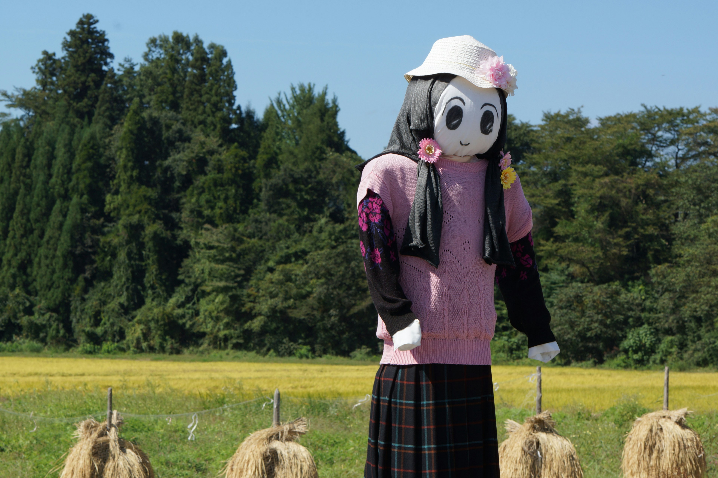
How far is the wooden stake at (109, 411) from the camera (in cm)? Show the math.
Edge pixels: (110, 387), (109, 429)
Actual size ≈ 36.1 cm
Apparent size = sqrt((110 - 109)^2 + (429 - 387)^2) = 42 px
Focal length ≈ 1450 px
Distance from the camera = focal length * actual size / apparent size = 1450 * 36.1 / 42 = 1246.3 cm
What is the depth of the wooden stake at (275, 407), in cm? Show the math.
Edge pixels: (276, 388), (276, 426)
Actual size ≈ 31.2 cm
Apparent size = 426 - 388 = 38 px
Distance from the camera = focal length * actual size / apparent size = 1450 * 31.2 / 38 = 1190.5 cm
